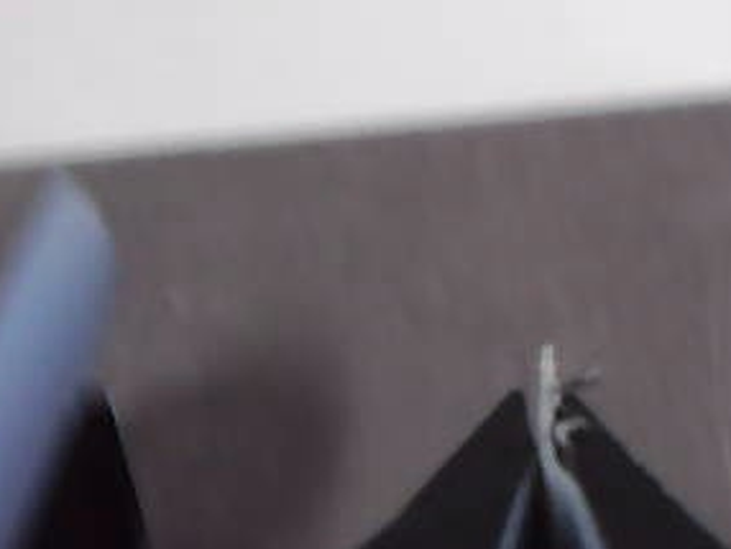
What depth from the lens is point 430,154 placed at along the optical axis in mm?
747

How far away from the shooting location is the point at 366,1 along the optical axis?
0.736m

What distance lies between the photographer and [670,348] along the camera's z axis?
21.34 inches

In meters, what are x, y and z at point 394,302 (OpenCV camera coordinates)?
(0.015, 0.015, 0.605)

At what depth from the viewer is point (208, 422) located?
54.4 centimetres

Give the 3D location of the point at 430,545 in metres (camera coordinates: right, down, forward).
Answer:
(0.005, 0.022, 0.095)

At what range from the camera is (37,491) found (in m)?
0.326

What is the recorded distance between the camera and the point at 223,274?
2.133 feet

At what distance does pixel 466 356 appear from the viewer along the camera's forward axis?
0.559m

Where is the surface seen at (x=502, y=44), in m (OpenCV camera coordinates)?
(0.089, -0.152, 0.748)

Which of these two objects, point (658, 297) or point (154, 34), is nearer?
point (658, 297)

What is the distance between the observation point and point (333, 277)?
2.078 feet

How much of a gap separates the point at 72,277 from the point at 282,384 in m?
0.237

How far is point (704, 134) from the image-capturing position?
72.9 cm

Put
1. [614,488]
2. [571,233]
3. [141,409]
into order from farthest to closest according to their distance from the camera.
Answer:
[571,233], [141,409], [614,488]

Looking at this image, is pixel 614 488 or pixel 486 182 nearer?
pixel 614 488

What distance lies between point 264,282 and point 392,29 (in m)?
0.208

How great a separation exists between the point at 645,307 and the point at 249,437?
0.203 metres

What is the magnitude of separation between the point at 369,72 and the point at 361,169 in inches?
2.81

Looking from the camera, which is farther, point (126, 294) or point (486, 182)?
point (486, 182)

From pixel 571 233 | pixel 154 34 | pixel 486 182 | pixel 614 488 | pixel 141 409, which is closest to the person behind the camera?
pixel 614 488

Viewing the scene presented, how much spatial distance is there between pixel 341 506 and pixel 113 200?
1.065 ft

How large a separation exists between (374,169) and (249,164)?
3.33 inches
